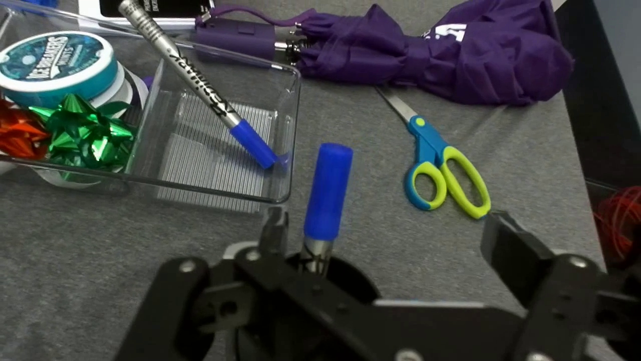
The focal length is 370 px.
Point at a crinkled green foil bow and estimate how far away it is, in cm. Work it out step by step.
Location: (92, 137)
Edge pixels: (76, 166), (85, 100)
Size in the image = √((85 − 76)² + (166 − 100)²) = 67 px
Real size ≈ 4.5 cm
Distance from the camera = focal length × real size / size in the image = 370 × 4.5 / 67 = 24.9 cm
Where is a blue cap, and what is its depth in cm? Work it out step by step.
Location: (332, 162)
Edge pixels: (319, 239), (337, 144)
Size in the image = √((337 − 319)² + (239 − 144)²) = 97 px
Real size ≈ 4.2 cm
Distance from the camera = focal length × real size / size in the image = 370 × 4.2 / 97 = 16.0 cm
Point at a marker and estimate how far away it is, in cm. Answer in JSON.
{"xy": [266, 156], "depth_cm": 31.5}
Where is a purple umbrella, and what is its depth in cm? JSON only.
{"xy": [491, 58], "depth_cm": 39.2}
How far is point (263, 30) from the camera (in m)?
0.353
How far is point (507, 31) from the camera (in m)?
0.396
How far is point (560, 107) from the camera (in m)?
0.494
